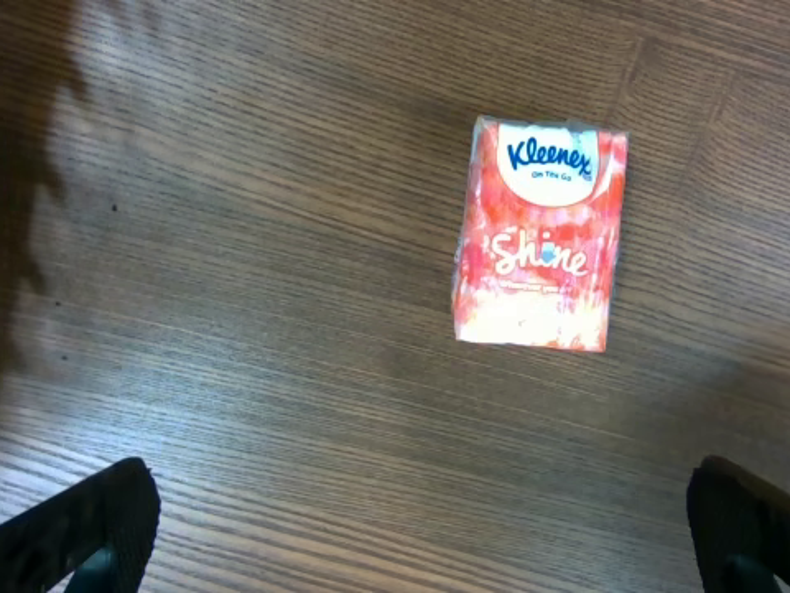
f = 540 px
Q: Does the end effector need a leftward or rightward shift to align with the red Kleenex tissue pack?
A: right
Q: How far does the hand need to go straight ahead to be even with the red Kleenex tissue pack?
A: 0.095 m
